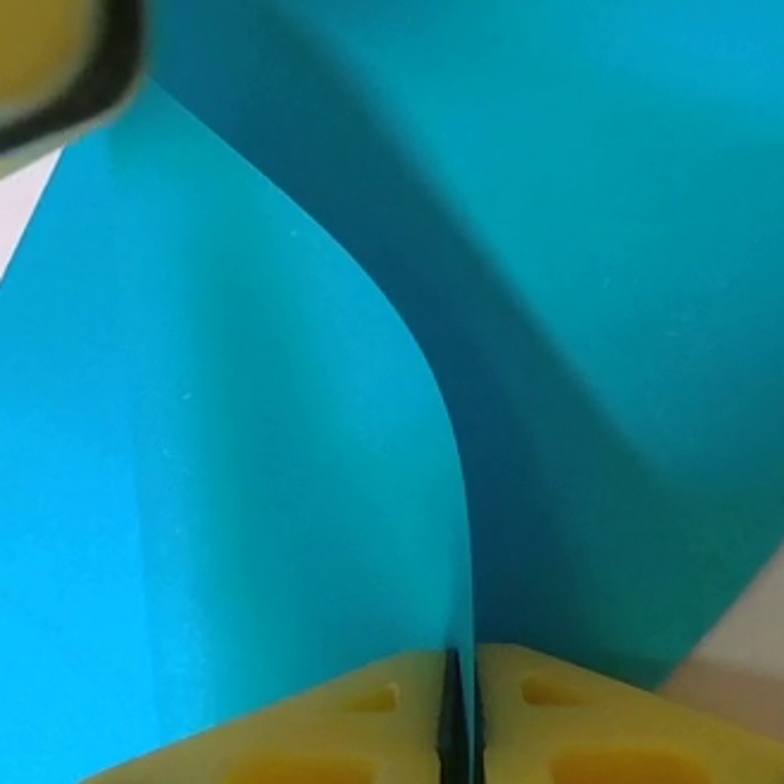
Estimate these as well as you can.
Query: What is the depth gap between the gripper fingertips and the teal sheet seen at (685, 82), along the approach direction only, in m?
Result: around 0.016 metres
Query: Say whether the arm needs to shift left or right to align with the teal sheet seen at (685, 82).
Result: right
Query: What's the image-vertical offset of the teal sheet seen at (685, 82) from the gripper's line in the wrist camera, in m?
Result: up by 0.056 metres
